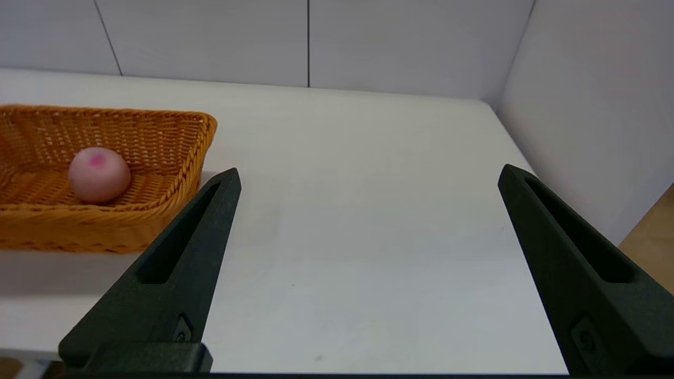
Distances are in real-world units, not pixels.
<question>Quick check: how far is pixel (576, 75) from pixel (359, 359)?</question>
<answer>Looks like 45.0 cm.</answer>
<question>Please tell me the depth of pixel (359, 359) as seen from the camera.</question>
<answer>Somewhere near 26.6 cm.</answer>
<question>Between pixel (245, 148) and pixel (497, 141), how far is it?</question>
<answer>It comes to 40.2 cm.</answer>
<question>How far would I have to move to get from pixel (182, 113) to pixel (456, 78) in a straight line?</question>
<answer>About 50.7 cm.</answer>
